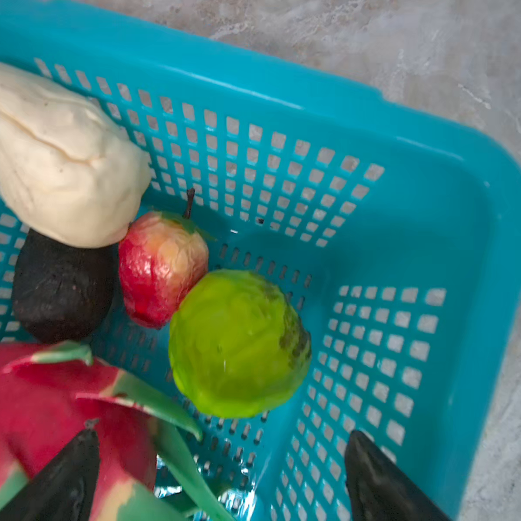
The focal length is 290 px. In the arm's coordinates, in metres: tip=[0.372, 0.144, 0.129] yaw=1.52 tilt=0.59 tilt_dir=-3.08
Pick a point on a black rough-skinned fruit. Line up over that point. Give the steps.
Black rough-skinned fruit: pixel (65, 277)
Going straight down, the gripper lands at: (234, 403)
Gap right in the picture ≈ -0.098 m
Gap up in the picture ≈ 0.056 m
Picture right, in the arm's axes = (cos(yaw), sin(yaw)) = (cos(1.52), sin(1.52)) = (0.051, 0.999)
Picture up, in the arm's axes = (-sin(yaw), cos(yaw)) = (-0.999, 0.051)
Move = gap right * picture right + gap up * picture up = -0.098 * (0.051, 0.999) + 0.056 * (-0.999, 0.051) = (-0.061, -0.095) m
New position = tip + move = (0.372, 0.144) + (-0.061, -0.095) = (0.311, 0.049) m
Distance to move = sqrt((-0.061)^2 + (-0.095)^2) = 0.113 m
Lined up before moving (within 0.02 m)? 0.113 >= 0.02, so no
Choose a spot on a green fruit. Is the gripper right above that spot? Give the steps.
Green fruit: pixel (239, 344)
Going straight down, the gripper lands at: (234, 403)
Gap right in the picture ≈ 0.002 m
Gap up in the picture ≈ 0.025 m
Picture right, in the arm's axes = (cos(yaw), sin(yaw)) = (cos(1.52), sin(1.52)) = (0.051, 0.999)
Picture up, in the arm's axes = (-sin(yaw), cos(yaw)) = (-0.999, 0.051)
Move = gap right * picture right + gap up * picture up = 0.002 * (0.051, 0.999) + 0.025 * (-0.999, 0.051) = (-0.025, 0.003) m
New position = tip + move = (0.372, 0.144) + (-0.025, 0.003) = (0.347, 0.147) m
Distance to move = sqrt((-0.025)^2 + 0.003^2) = 0.025 m
Lined up (within 0.02 m)? 0.025 >= 0.02, so no
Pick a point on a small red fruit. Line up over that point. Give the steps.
Small red fruit: pixel (163, 250)
Going straight down, the gripper lands at: (234, 403)
Gap right in the picture ≈ -0.041 m
Gap up in the picture ≈ 0.069 m
Picture right, in the arm's axes = (cos(yaw), sin(yaw)) = (cos(1.52), sin(1.52)) = (0.051, 0.999)
Picture up, in the arm's axes = (-sin(yaw), cos(yaw)) = (-0.999, 0.051)
Move = gap right * picture right + gap up * picture up = -0.041 * (0.051, 0.999) + 0.069 * (-0.999, 0.051) = (-0.071, -0.037) m
New position = tip + move = (0.372, 0.144) + (-0.071, -0.037) = (0.301, 0.107) m
Distance to move = sqrt((-0.071)^2 + (-0.037)^2) = 0.080 m
Lined up before moving (within 0.02 m)? 0.080 >= 0.02, so no
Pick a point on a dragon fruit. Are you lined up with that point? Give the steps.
Dragon fruit: pixel (13, 398)
Going straight down, the gripper lands at: (234, 403)
Gap right in the picture ≈ -0.100 m
Gap up in the picture ≈ 0.002 m
Picture right, in the arm's axes = (cos(yaw), sin(yaw)) = (cos(1.52), sin(1.52)) = (0.051, 0.999)
Picture up, in the arm's axes = (-sin(yaw), cos(yaw)) = (-0.999, 0.051)
Move = gap right * picture right + gap up * picture up = -0.100 * (0.051, 0.999) + 0.002 * (-0.999, 0.051) = (-0.007, -0.100) m
New position = tip + move = (0.372, 0.144) + (-0.007, -0.100) = (0.365, 0.044) m
Distance to move = sqrt((-0.007)^2 + (-0.100)^2) = 0.100 m
Lined up (within 0.02 m)? 0.100 >= 0.02, so no
